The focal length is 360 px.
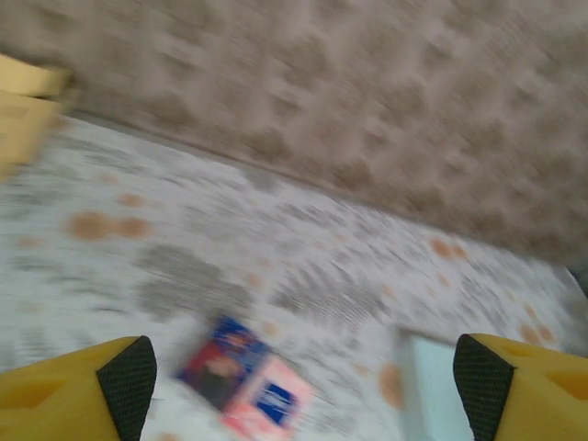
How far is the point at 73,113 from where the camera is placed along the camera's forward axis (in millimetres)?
456

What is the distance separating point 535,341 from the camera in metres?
0.53

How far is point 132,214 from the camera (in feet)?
1.29

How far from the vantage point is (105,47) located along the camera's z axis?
421 mm

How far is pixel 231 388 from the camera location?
0.972ft

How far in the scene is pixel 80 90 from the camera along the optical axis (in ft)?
1.51

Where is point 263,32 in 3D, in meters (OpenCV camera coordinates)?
(-0.039, -0.217, 0.409)

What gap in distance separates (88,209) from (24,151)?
0.300ft

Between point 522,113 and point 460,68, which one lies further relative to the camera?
point 522,113

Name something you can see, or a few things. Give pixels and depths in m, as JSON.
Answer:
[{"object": "small printed packet", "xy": [246, 377], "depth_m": 0.306}]

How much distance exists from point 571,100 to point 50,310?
0.64 meters

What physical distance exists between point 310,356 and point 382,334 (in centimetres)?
10.4

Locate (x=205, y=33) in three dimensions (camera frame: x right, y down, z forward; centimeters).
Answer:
(-10.6, -21.6, 40.9)

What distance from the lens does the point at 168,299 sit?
35.0 centimetres

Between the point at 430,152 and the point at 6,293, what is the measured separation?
528mm

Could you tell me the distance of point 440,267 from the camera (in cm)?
55.2

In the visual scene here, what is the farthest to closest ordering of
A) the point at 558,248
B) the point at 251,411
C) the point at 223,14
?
the point at 558,248
the point at 223,14
the point at 251,411

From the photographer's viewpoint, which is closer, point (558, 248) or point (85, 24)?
point (85, 24)
